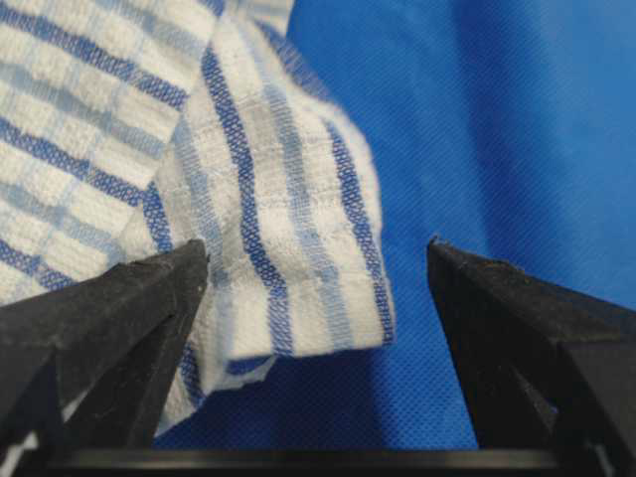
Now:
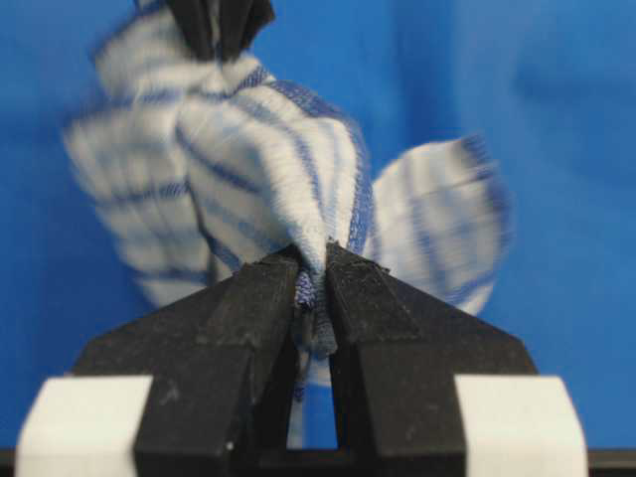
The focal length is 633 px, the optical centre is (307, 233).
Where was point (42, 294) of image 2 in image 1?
out of view
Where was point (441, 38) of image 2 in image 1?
out of view
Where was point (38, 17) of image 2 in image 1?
out of view
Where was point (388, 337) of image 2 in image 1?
on the gripper
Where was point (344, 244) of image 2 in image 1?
moved
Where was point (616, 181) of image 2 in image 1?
out of view
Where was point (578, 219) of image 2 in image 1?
out of view
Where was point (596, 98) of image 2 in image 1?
out of view
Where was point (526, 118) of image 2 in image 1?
out of view
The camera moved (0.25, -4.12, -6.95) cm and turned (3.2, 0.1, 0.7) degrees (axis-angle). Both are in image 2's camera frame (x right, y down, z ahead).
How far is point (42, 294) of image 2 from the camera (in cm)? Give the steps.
In image 1: out of view, so can't triangulate
Estimated depth ≈ 27.4 cm
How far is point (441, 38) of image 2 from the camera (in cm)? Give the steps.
In image 1: out of view, so can't triangulate
Estimated depth ≈ 32.9 cm
